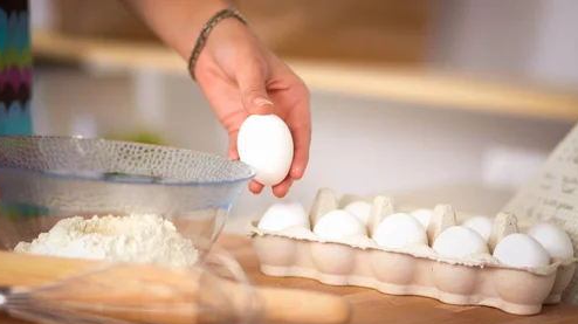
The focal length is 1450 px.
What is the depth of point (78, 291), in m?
0.97
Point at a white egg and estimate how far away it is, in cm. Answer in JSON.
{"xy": [266, 147], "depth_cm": 113.4}
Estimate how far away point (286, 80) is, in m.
1.23
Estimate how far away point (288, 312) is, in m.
0.95
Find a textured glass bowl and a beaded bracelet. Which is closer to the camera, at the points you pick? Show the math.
Textured glass bowl: pixel (108, 185), depth ≈ 100.5 cm
Beaded bracelet: pixel (207, 33), depth ≈ 127.8 cm
Comparison: 100.5 < 127.8
Closer to the camera: textured glass bowl
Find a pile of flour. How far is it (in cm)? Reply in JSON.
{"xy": [115, 240], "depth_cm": 104.0}
